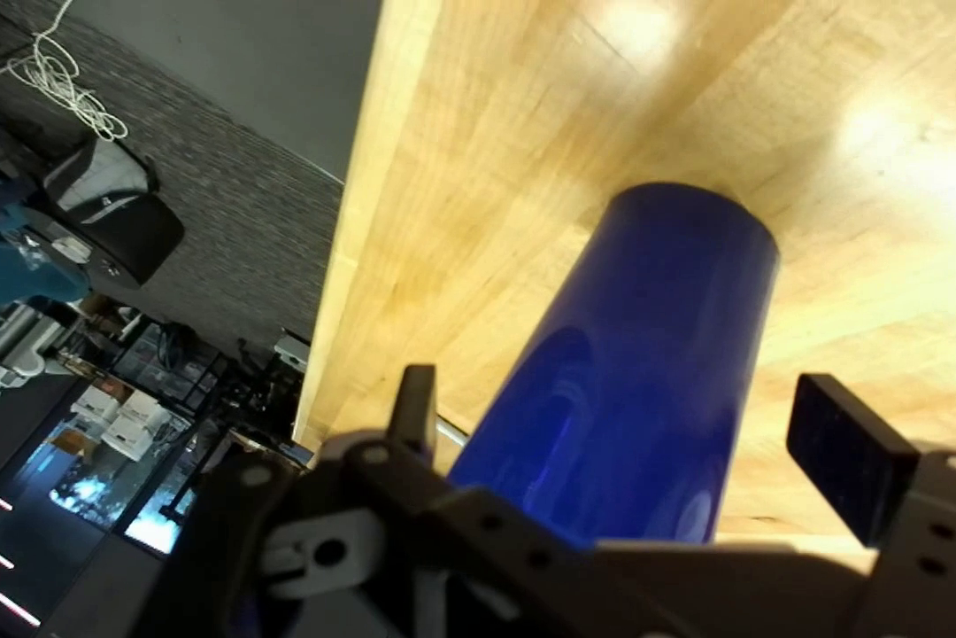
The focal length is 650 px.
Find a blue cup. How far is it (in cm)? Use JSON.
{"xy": [603, 441], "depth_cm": 16.3}
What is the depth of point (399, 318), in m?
0.448
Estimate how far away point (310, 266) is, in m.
3.378
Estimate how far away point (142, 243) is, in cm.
353.4
